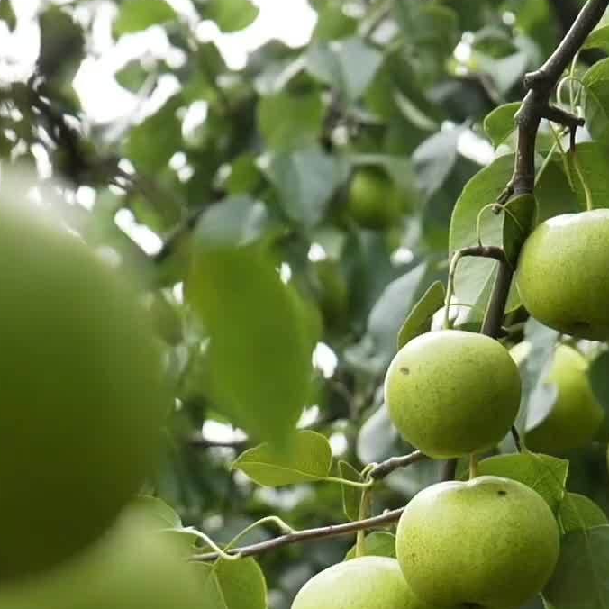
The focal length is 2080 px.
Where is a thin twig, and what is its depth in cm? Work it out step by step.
Position in the image: (304, 537)
Edge pixels: (190, 558), (404, 511)
Size in the image = sqrt((404 - 190)^2 + (558 - 511)^2) = 219 px
True size: about 6.5 cm
Depth = focal length * true size / size in the image = 2080 * 6.5 / 219 = 61.7 cm
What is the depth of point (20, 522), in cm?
31.8
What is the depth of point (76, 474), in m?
0.317
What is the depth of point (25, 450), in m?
0.313
